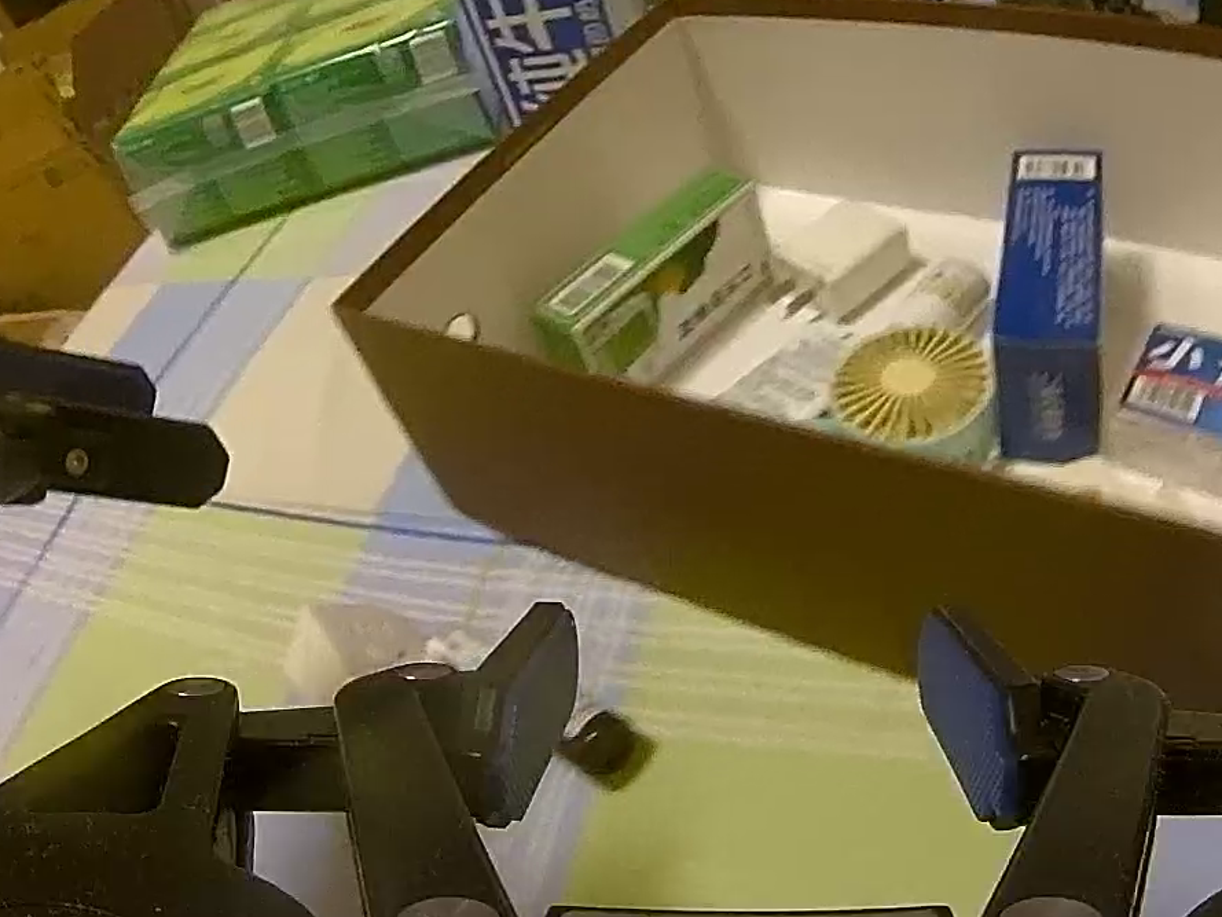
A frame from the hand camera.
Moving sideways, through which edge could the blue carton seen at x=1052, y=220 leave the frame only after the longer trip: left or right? left
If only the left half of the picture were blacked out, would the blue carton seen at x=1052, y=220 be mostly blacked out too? no
